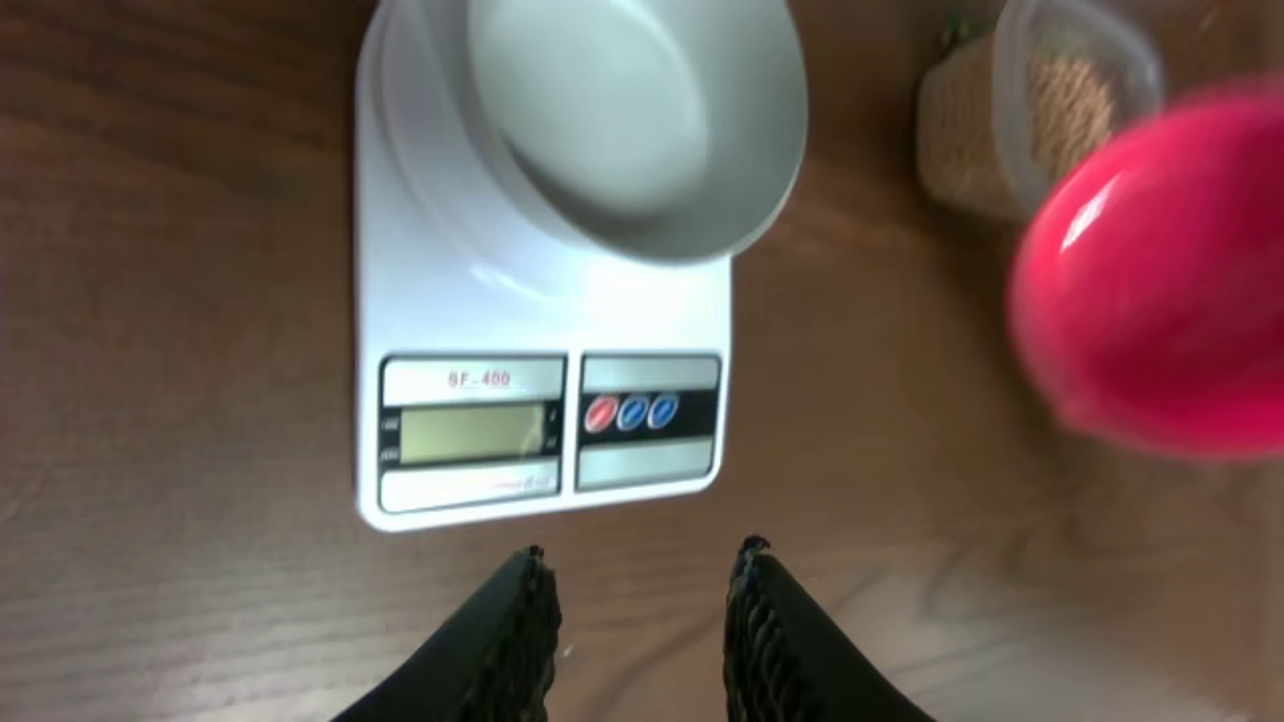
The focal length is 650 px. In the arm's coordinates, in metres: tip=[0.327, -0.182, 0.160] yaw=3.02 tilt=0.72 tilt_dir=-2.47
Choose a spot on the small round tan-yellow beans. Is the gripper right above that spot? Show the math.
Small round tan-yellow beans: pixel (1076, 91)
Going straight down, the gripper lands at: (411, 470)
Gap right in the image: about 0.371 m
Gap up in the image: about 0.212 m
Image right, in the arm's axes = (cos(yaw), sin(yaw)) = (cos(3.02), sin(3.02)) = (-0.993, 0.121)
Image up, in the arm's axes = (-sin(yaw), cos(yaw)) = (-0.121, -0.993)
Move = gap right * image right + gap up * image up = 0.371 * (-0.993, 0.121) + 0.212 * (-0.121, -0.993) = (-0.394, -0.166) m
New position = tip + move = (0.327, -0.182) + (-0.394, -0.166) = (-0.067, -0.348) m
Length of the move = sqrt((-0.394)^2 + (-0.166)^2) = 0.428 m
Lined up (within 0.02 m)? 0.428 >= 0.02, so no
